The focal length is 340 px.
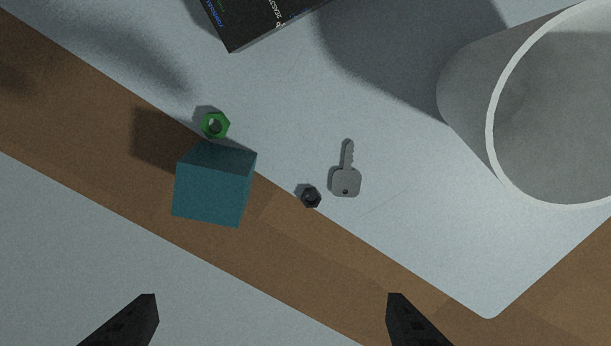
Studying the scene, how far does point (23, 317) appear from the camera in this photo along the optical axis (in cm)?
109.8

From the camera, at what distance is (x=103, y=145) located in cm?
22.9

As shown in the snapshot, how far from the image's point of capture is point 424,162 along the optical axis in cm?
23.4

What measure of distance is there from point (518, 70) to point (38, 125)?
312 mm

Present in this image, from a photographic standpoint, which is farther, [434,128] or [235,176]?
[434,128]

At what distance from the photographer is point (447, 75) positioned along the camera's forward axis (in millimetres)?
196

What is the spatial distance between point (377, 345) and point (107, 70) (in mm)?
296

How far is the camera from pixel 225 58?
209 millimetres

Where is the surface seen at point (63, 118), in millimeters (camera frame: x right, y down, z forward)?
(-160, -36, 223)

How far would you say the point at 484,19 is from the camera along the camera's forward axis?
0.20 metres

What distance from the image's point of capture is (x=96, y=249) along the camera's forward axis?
101.1 cm

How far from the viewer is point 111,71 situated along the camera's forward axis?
21.1 centimetres

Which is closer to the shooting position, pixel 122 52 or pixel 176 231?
pixel 122 52

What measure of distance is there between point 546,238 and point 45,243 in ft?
4.02

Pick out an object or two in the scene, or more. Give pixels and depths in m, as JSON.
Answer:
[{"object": "nut", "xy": [313, 202], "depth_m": 0.239}, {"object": "cup", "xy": [539, 105], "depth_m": 0.204}, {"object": "key", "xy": [346, 176], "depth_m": 0.233}, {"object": "block", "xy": [213, 184], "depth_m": 0.189}]

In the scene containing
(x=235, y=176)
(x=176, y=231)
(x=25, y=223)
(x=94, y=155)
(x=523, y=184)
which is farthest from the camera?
(x=25, y=223)

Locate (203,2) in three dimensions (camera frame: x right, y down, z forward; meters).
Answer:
(-0.051, -0.086, 0.170)

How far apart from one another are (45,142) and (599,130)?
32.8 centimetres
